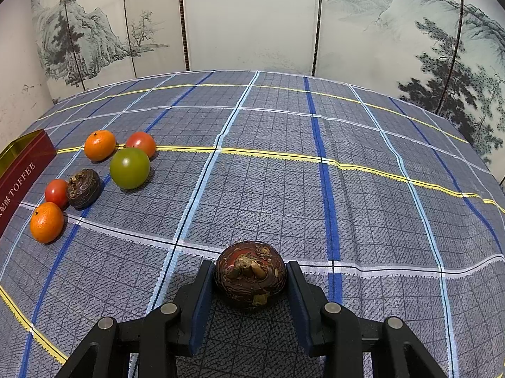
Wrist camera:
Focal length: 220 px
Do you know how wide the dark brown mottled round fruit is? Give it in mm. Just the number.
36
Estimate how far from the lens the dark brown mottled round fruit is. Give it in mm. Just the number.
100
